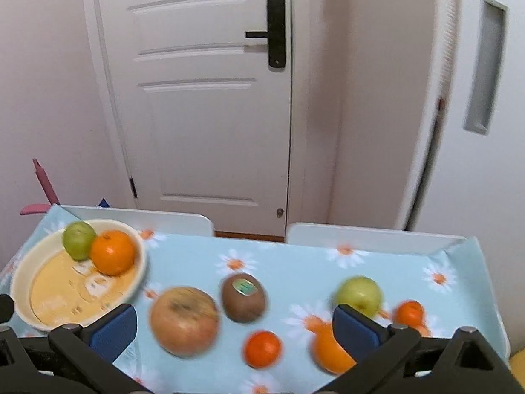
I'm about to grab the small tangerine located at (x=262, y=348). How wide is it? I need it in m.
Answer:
Looks like 0.038 m.
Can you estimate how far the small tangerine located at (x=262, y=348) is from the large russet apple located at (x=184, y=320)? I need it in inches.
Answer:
The distance is about 3.2 in.
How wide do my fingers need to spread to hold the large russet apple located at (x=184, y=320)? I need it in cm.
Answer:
6.9 cm or so.
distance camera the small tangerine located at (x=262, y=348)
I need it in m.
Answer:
About 0.293 m.
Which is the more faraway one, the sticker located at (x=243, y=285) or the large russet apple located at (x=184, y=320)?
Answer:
That's the sticker.
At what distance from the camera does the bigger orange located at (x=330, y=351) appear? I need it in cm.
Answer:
Its depth is about 27.7 cm.
